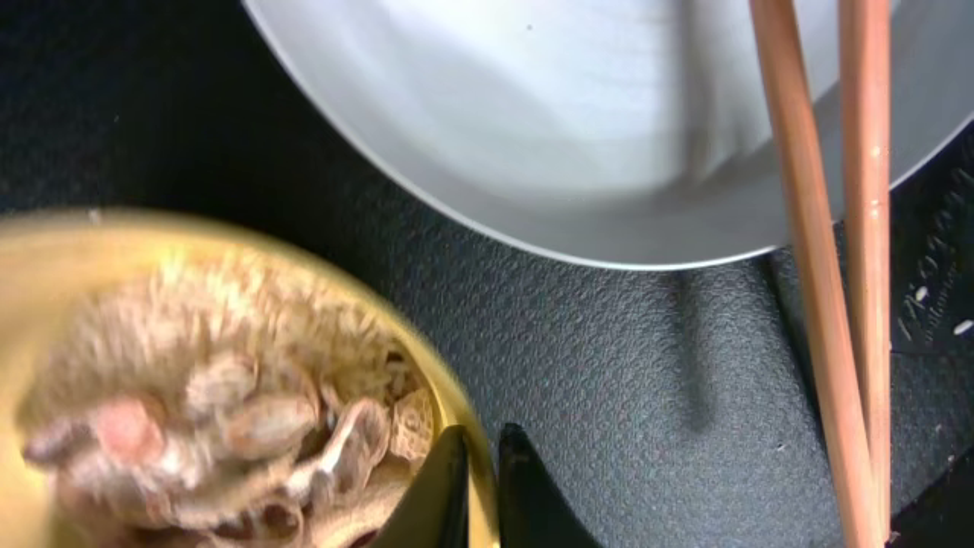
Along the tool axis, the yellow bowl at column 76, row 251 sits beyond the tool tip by 2.4 cm.
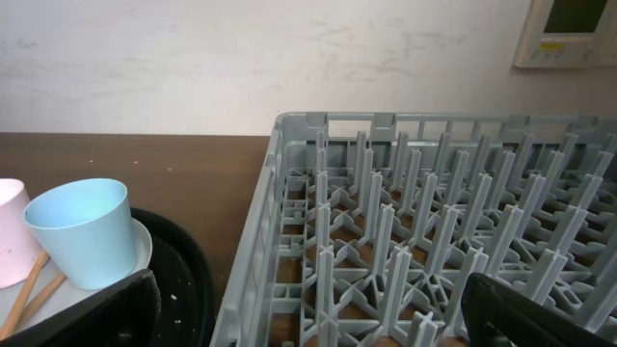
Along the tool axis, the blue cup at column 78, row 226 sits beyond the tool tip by 13.3 cm.
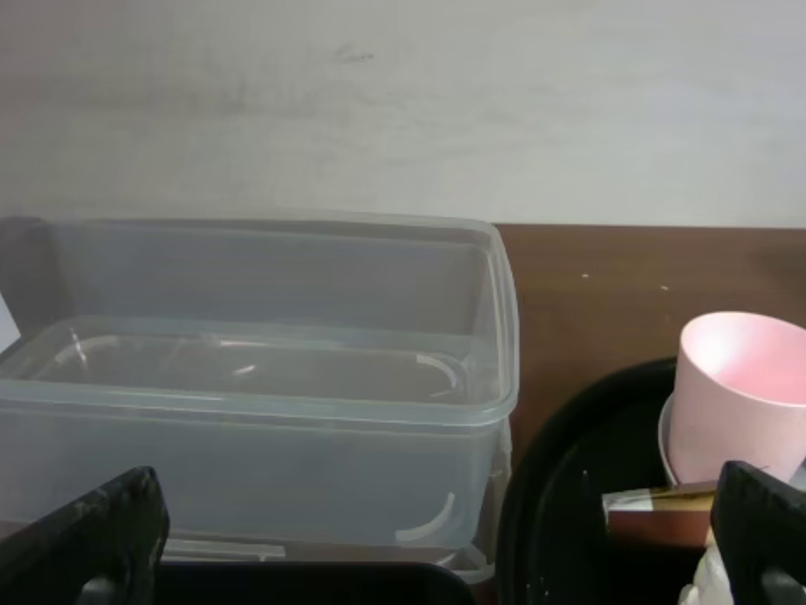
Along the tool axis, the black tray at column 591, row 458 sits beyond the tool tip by 18.3 cm.
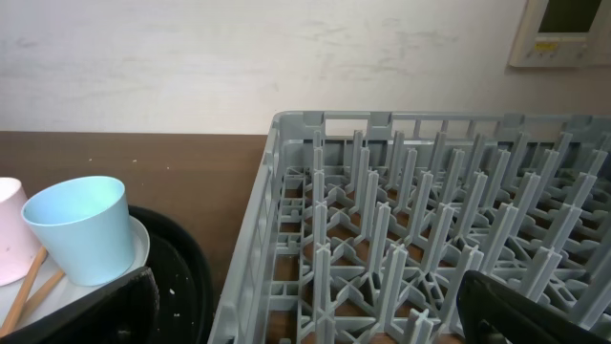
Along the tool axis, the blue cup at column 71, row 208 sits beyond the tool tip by 18.0 cm.
